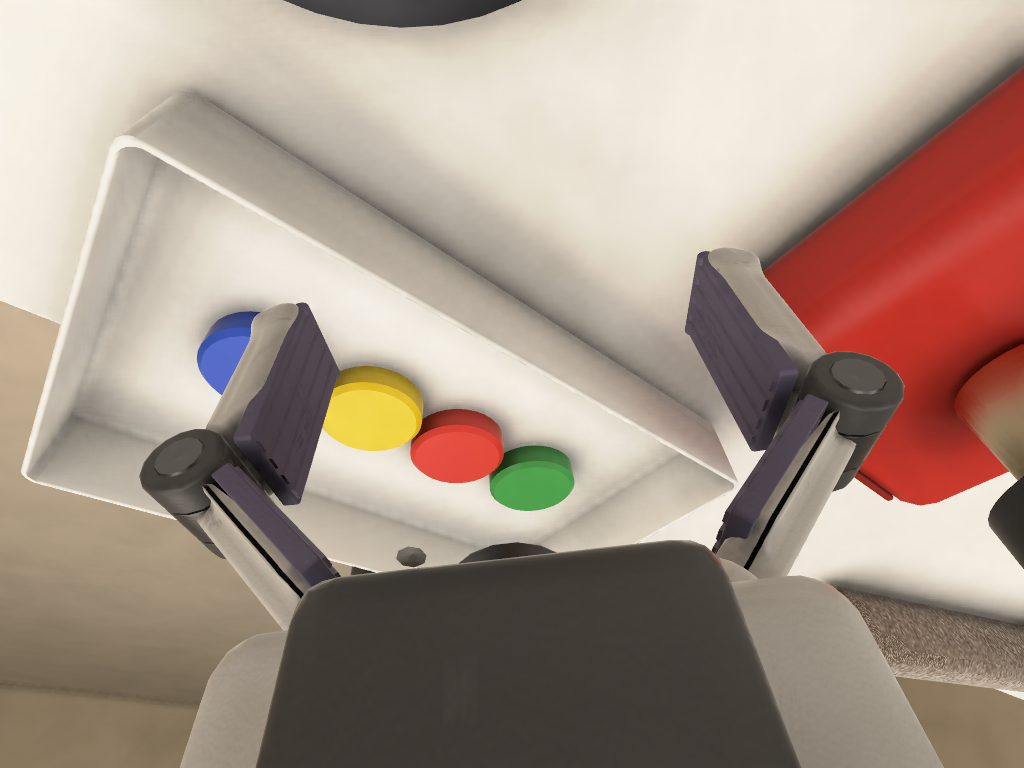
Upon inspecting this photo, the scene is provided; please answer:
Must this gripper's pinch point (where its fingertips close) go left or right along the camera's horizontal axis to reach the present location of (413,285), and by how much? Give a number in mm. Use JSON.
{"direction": "left", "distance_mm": 38}

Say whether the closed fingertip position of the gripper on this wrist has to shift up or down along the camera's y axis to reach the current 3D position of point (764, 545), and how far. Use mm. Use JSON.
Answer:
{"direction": "down", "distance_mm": 42}

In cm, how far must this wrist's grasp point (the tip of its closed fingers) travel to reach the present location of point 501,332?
9.7

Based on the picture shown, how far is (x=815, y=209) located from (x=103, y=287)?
0.324m

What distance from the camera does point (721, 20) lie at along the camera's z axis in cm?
18.7

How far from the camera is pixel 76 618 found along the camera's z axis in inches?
98.35

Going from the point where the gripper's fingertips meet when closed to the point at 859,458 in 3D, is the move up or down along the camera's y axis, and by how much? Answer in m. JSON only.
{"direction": "down", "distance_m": 0.032}

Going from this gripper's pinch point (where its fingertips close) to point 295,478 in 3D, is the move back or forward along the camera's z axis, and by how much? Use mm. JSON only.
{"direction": "back", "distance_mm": 23}

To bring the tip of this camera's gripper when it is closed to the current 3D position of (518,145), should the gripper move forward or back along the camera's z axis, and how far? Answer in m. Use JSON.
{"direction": "forward", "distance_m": 0.078}

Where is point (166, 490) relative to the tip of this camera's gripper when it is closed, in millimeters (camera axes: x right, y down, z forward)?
(-58, 37, -46)

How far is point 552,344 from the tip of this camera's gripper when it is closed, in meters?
0.126

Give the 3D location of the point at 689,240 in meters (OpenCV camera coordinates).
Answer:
(0.087, -0.070, 0.250)

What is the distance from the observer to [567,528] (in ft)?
1.380

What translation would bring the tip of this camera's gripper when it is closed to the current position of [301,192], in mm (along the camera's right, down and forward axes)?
(-79, -55, 61)

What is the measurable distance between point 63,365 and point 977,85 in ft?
1.321

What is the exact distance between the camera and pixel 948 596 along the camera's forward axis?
61.0cm

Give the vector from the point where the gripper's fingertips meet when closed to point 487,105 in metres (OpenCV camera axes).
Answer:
(-0.008, -0.091, 0.067)

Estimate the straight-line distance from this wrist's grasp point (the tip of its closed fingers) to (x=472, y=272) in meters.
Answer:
0.121

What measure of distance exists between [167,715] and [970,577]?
176.86 inches

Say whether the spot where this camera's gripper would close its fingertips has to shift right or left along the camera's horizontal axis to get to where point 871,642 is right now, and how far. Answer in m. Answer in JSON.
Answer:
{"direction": "right", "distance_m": 0.037}
